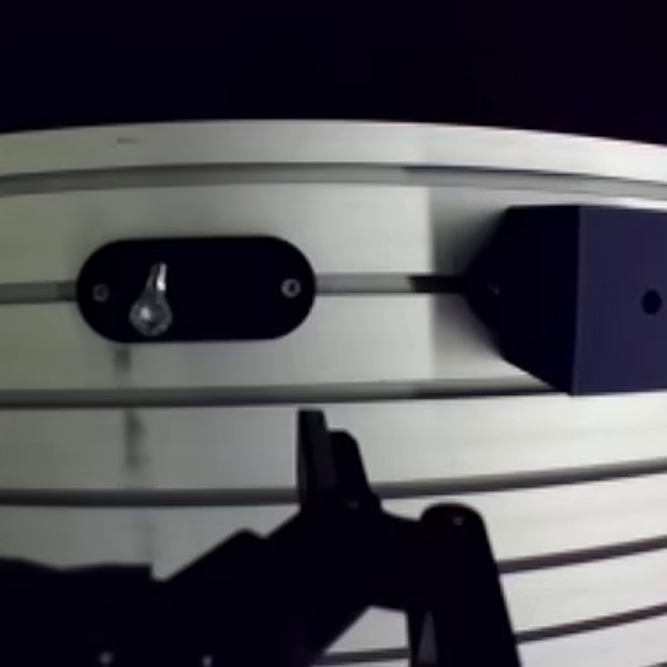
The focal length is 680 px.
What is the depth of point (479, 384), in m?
0.321
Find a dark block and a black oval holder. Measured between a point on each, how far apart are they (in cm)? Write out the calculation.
Dark block: at (591, 279), depth ~ 23.5 cm
Black oval holder: at (240, 279), depth ~ 29.1 cm
Gap in the image plane ~ 13.4 cm
Depth gap = 29.1 - 23.5 = 5.6 cm
Straight-line distance = sqrt(gap in the image plane**2 + depth gap**2) = sqrt(13.4**2 + 5.6**2) = 14.5 cm
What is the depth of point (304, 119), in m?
0.292
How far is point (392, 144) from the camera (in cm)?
29.2
